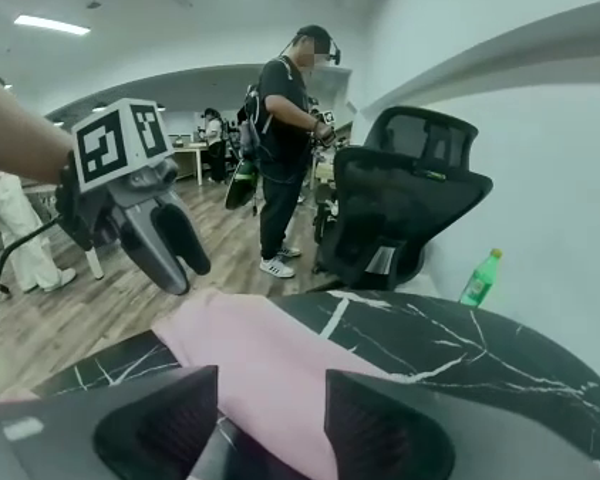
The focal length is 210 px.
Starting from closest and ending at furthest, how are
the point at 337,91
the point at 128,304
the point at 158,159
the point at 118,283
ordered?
the point at 158,159
the point at 128,304
the point at 118,283
the point at 337,91

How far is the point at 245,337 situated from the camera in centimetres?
16.1

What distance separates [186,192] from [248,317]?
3904 mm

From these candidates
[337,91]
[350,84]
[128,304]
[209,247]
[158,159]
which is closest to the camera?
[158,159]

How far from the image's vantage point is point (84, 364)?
0.11m

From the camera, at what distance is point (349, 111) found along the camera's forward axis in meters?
3.52

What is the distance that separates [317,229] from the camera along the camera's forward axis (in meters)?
1.22

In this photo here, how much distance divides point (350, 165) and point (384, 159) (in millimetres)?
101

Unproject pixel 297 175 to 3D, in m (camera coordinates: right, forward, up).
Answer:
(-0.010, 1.332, 0.405)

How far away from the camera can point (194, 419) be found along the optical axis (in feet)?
0.20

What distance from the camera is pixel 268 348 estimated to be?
15.3 cm

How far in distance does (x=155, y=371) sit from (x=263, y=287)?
1279 millimetres

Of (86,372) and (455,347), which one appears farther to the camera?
(455,347)

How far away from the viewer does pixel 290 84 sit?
3.269 ft

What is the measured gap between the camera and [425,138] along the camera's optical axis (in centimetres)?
53.8

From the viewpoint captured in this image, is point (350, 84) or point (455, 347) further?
point (350, 84)

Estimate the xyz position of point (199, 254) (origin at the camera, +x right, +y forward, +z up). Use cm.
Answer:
(-12.0, 24.0, -1.6)

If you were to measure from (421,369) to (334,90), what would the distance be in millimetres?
4512

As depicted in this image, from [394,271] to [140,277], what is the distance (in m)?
1.63

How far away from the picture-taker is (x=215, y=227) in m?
2.19

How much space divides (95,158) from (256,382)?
0.731 ft

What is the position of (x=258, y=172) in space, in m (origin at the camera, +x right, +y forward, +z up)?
(-0.265, 1.358, 0.442)
